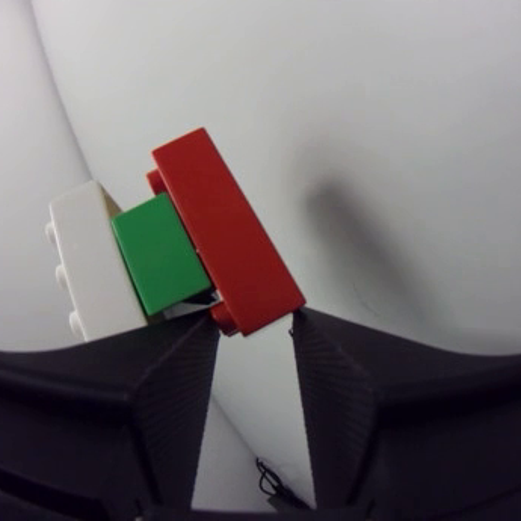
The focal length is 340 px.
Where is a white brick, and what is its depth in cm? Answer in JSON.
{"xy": [92, 257], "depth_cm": 9.6}
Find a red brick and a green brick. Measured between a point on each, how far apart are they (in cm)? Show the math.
Red brick: pixel (225, 234), depth: about 9.9 cm
Green brick: pixel (162, 254), depth: about 9.7 cm
Difference across the image: about 1.9 cm
Depth difference = 9.9 - 9.7 = 0.2 cm
Straight-line distance = sqrt(difference across the image^2 + depth difference^2) = sqrt(1.9^2 + 0.2^2) = 1.9 cm
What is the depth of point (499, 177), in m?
0.077
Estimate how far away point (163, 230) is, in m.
0.099
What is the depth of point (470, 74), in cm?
7.1
